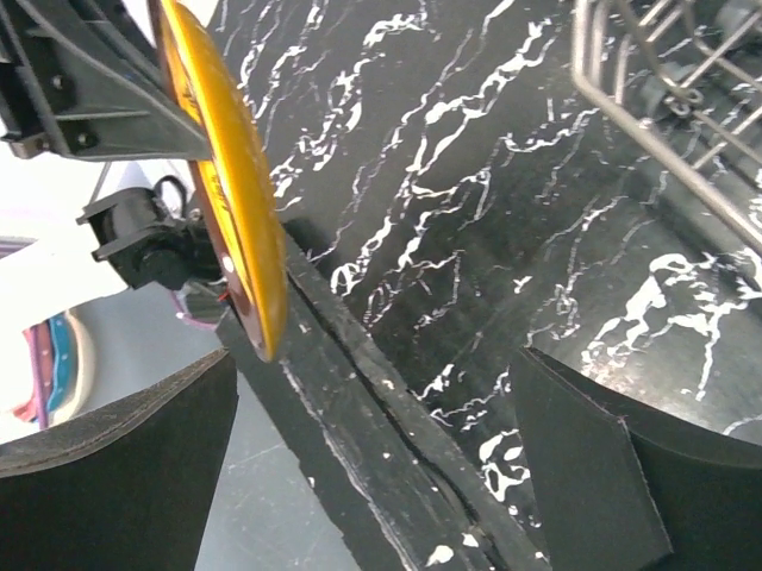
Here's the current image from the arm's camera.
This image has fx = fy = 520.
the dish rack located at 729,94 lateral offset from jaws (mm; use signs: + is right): 213
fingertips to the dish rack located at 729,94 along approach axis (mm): 203
